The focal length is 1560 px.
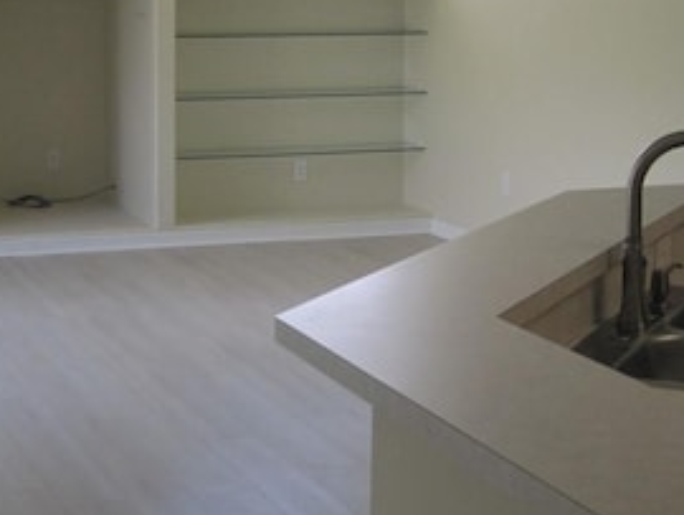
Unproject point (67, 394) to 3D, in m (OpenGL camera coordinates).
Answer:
(-0.97, -0.48, -5.53)

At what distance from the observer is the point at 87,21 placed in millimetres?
8945

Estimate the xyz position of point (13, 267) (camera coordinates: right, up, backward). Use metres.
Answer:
(-1.65, -0.05, -7.82)

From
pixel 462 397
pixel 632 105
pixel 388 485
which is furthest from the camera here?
pixel 632 105

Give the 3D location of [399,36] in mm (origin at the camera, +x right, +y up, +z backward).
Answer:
(341, 1320, -9254)

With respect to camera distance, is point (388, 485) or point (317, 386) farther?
point (317, 386)

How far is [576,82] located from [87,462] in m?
3.52

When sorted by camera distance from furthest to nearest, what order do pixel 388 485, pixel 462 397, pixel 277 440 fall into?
pixel 277 440
pixel 388 485
pixel 462 397

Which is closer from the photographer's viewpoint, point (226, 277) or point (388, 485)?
point (388, 485)

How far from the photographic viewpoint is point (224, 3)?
29.3ft

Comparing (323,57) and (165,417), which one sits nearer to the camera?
(165,417)

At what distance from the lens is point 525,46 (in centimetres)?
781

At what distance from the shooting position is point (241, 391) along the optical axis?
555 cm

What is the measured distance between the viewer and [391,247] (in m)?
8.52

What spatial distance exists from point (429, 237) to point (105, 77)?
2116mm

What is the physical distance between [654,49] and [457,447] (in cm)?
531

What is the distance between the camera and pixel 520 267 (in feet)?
8.88

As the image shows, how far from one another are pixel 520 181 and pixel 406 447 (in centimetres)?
586

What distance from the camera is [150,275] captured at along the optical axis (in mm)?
7647

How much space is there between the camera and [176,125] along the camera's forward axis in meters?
8.75

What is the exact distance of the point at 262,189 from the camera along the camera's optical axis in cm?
917

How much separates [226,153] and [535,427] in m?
7.36

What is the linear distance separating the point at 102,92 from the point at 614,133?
10.9 feet
